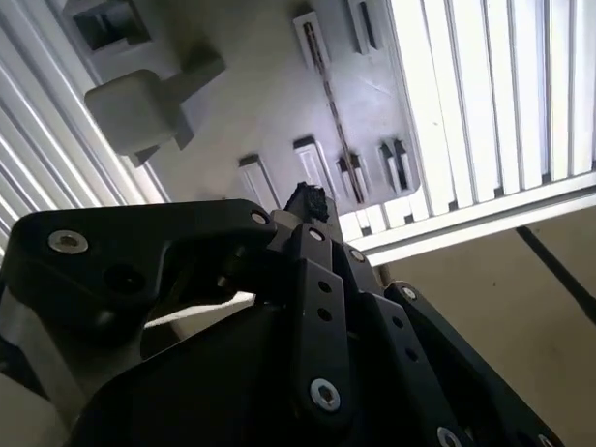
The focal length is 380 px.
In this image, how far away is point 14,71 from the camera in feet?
0.939

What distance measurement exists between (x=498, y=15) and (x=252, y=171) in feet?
0.684

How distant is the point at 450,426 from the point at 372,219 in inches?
11.22

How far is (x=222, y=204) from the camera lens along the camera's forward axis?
10.5cm

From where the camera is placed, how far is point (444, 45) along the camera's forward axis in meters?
0.271

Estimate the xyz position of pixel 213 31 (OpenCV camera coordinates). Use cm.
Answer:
(-5.9, -13.3, 26.4)

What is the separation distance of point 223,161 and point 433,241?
20.4 cm

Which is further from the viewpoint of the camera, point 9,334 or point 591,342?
point 591,342

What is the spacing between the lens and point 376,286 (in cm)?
11.1

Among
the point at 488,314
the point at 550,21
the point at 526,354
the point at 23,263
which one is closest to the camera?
the point at 23,263

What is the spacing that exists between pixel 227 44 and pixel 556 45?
23.4 centimetres

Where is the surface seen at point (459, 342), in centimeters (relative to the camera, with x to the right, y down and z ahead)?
(4.3, 3.2, 10.0)

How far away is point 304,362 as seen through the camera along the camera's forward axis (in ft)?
0.220

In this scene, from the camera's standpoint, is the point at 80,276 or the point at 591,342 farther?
the point at 591,342

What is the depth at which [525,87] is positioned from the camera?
0.284 meters

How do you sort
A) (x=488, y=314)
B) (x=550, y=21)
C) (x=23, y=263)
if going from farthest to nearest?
(x=488, y=314), (x=550, y=21), (x=23, y=263)

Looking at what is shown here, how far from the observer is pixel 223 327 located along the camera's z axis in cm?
7.7

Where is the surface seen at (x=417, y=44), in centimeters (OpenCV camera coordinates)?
(8.6, -12.8, 27.2)

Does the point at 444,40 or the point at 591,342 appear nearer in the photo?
the point at 444,40

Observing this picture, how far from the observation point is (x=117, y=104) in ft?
0.507

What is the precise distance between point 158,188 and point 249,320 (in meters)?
0.282

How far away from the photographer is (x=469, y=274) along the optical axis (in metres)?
1.378

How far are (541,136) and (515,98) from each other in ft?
0.144
